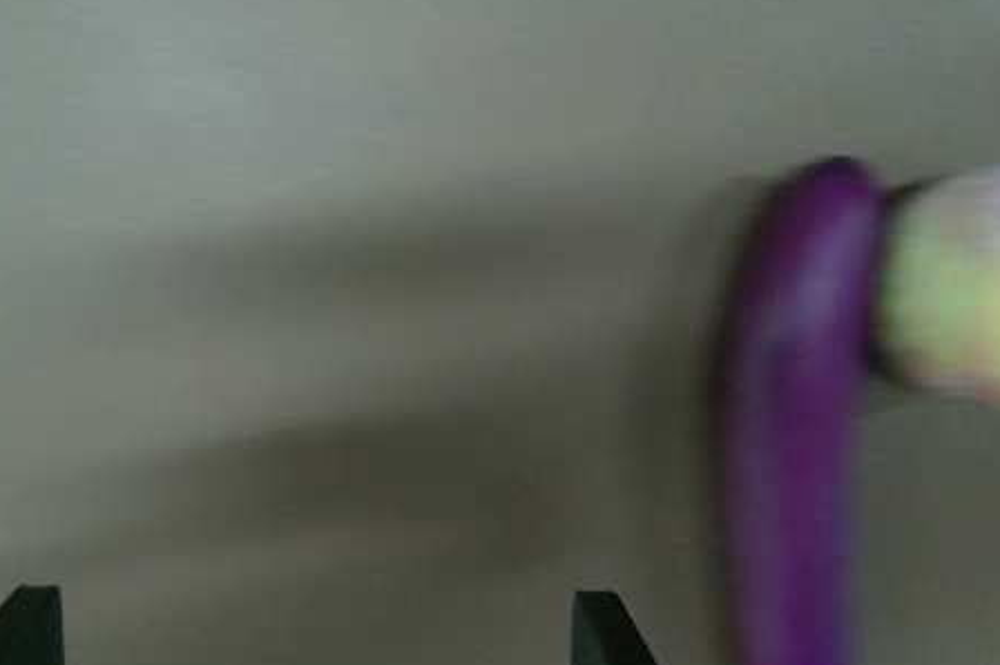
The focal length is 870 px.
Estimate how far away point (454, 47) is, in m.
0.262
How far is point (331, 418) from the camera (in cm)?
27.7
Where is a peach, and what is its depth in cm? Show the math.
Pixel: (994, 282)
Edges: (977, 170), (977, 398)
Apparent span = 398 - 170 = 228 px
True span ≈ 6.3 cm
Depth = focal length · true span / apparent span = 870 · 6.3 / 228 = 24.0 cm
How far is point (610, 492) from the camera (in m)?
0.287
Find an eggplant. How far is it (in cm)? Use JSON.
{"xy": [793, 451], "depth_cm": 25.0}
